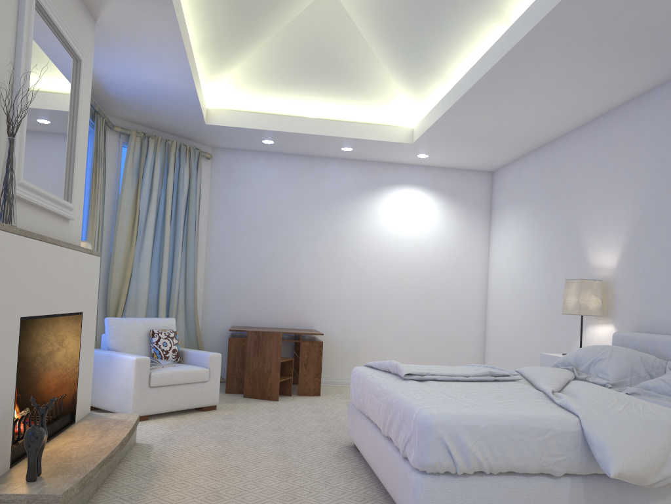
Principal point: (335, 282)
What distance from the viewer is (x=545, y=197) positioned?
5421mm

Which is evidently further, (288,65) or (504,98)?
(288,65)

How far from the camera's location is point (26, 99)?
8.00 feet

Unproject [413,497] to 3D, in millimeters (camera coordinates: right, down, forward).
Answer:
(299, 815, 2213)

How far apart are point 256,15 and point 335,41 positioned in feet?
2.76

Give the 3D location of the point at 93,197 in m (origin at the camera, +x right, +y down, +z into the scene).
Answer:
(-1.99, -0.71, 4.76)

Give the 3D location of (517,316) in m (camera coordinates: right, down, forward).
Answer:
(1.84, 0.34, 5.86)

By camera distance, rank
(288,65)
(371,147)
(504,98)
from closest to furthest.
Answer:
(504,98), (288,65), (371,147)

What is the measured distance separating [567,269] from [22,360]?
13.6 feet

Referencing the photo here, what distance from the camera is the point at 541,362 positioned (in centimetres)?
449

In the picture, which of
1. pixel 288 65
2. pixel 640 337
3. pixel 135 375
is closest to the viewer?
pixel 640 337

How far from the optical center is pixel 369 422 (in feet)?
10.3

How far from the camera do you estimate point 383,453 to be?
2.72 m

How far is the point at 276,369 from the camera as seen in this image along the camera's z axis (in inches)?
205

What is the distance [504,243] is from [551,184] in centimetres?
107

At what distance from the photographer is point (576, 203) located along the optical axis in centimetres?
488

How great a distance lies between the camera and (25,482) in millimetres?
2179

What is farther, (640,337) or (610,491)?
(640,337)

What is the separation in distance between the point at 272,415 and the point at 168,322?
3.83 ft

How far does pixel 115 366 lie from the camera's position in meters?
4.17

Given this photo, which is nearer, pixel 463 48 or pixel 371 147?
pixel 463 48

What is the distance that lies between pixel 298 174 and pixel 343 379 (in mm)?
2298

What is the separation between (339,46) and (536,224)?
8.11 feet
